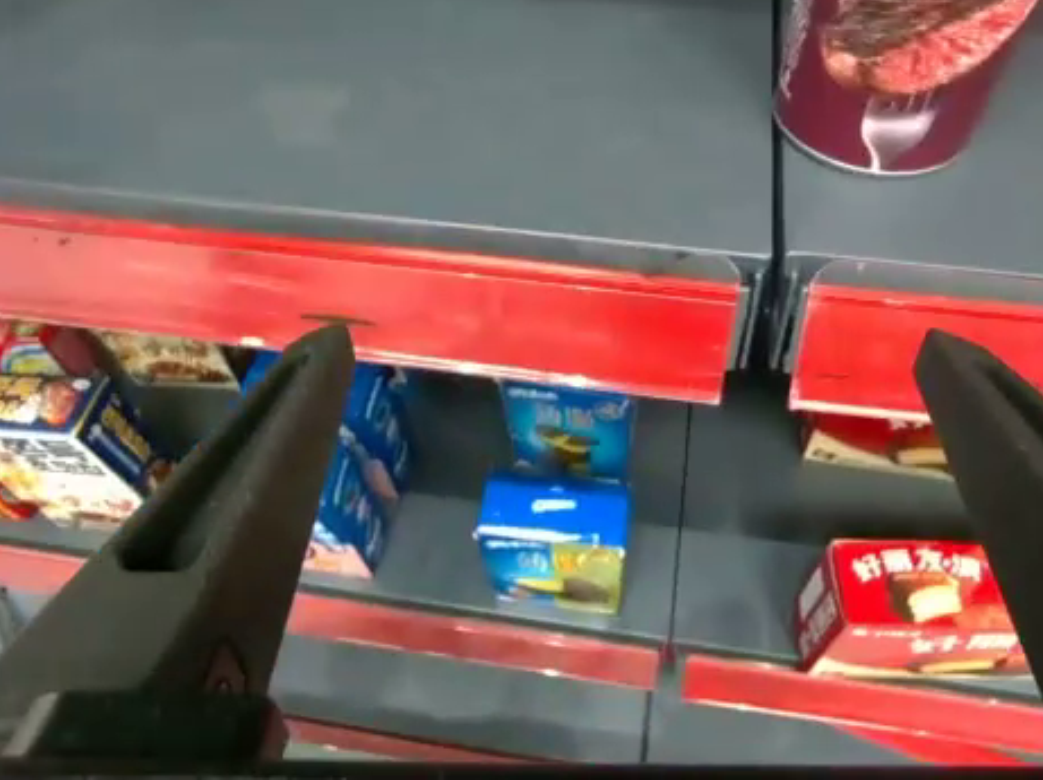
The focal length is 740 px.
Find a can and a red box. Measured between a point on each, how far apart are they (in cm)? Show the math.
Can: pixel (899, 30), depth ≈ 19.4 cm
Red box: pixel (899, 600), depth ≈ 44.4 cm
Offset across the image ≈ 25.2 cm
Depth offset = 44.4 − 19.4 = 25.0 cm
Distance = √(offset across the image² + depth offset²) = √(25.2² + 25.0²) = 35.5 cm
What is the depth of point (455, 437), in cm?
62.5
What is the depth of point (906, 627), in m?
0.437
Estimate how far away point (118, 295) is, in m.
0.249
